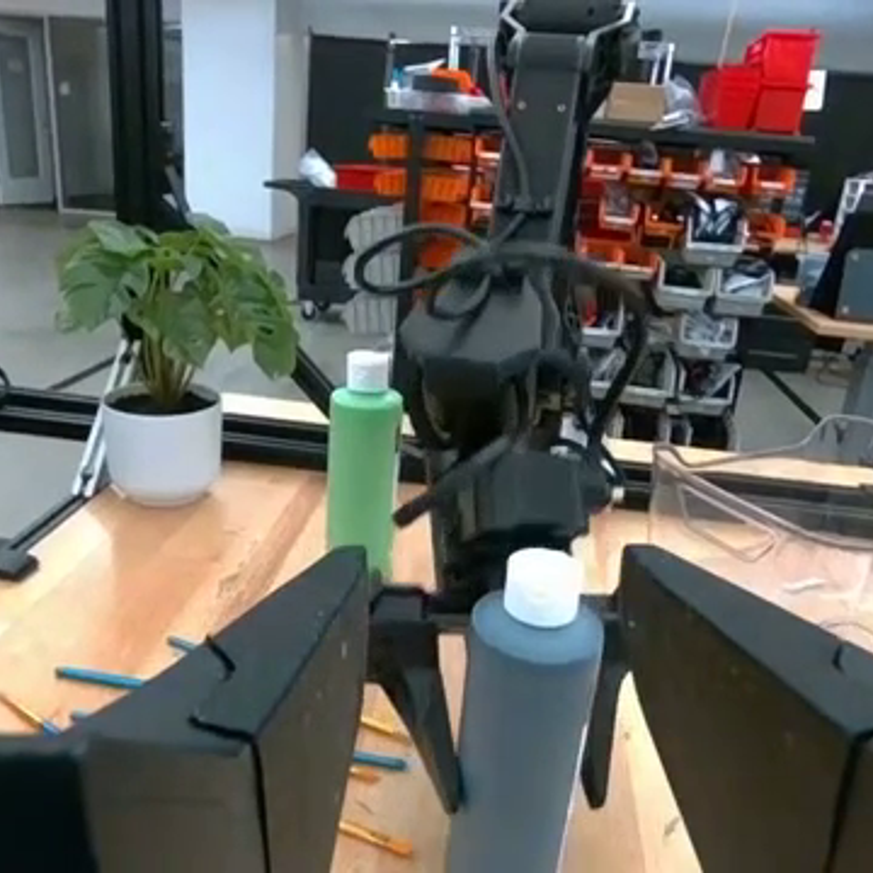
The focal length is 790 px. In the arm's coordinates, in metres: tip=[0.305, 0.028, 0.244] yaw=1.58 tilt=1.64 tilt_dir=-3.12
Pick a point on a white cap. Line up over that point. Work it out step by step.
White cap: pixel (544, 573)
Spot straight below the gripper: below the picture
Offset right in the picture ≈ 0.040 m
Offset up in the picture ≈ 0.157 m
Picture right, in the arm's axes = (cos(yaw), sin(yaw)) = (cos(1.58), sin(1.58)) = (-0.009, 1.000)
Picture up, in the arm's axes = (-sin(yaw), cos(yaw)) = (-1.000, -0.009)
Move = offset right × picture right + offset up × picture up = 0.040 × (-0.009, 1.000) + 0.157 × (-1.000, -0.009) = (-0.157, 0.039) m
Target = tip + move = (0.305, 0.028) + (-0.157, 0.039) = (0.148, 0.067) m
Length of the move = √((-0.157)² + 0.039²) = 0.162 m
Lined up to begin with (within 0.02 m)? 0.162 ≥ 0.02, so no
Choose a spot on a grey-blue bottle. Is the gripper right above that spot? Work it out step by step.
Grey-blue bottle: pixel (534, 634)
Spot straight below the gripper: below the picture
Offset right in the picture ≈ 0.038 m
Offset up in the picture ≈ 0.150 m
Picture right, in the arm's axes = (cos(yaw), sin(yaw)) = (cos(1.58), sin(1.58)) = (-0.009, 1.000)
Picture up, in the arm's axes = (-sin(yaw), cos(yaw)) = (-1.000, -0.009)
Move = offset right × picture right + offset up × picture up = 0.038 × (-0.009, 1.000) + 0.150 × (-1.000, -0.009) = (-0.150, 0.037) m
Target = tip + move = (0.305, 0.028) + (-0.150, 0.037) = (0.155, 0.065) m
Length of the move = √((-0.150)² + 0.037²) = 0.154 m
Lined up (within 0.02 m)? 0.154 ≥ 0.02, so no
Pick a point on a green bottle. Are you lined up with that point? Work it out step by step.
Green bottle: pixel (367, 403)
Spot straight below the gripper: below the picture
Offset right in the picture ≈ -0.039 m
Offset up in the picture ≈ 0.403 m
Picture right, in the arm's axes = (cos(yaw), sin(yaw)) = (cos(1.58), sin(1.58)) = (-0.009, 1.000)
Picture up, in the arm's axes = (-sin(yaw), cos(yaw)) = (-1.000, -0.009)
Move = offset right × picture right + offset up × picture up = -0.039 × (-0.009, 1.000) + 0.403 × (-1.000, -0.009) = (-0.403, -0.043) m
Target = tip + move = (0.305, 0.028) + (-0.403, -0.043) = (-0.098, -0.015) m
Length of the move = √((-0.403)² + (-0.043)²) = 0.405 m
Lined up (within 0.02 m)? 0.405 ≥ 0.02, so no
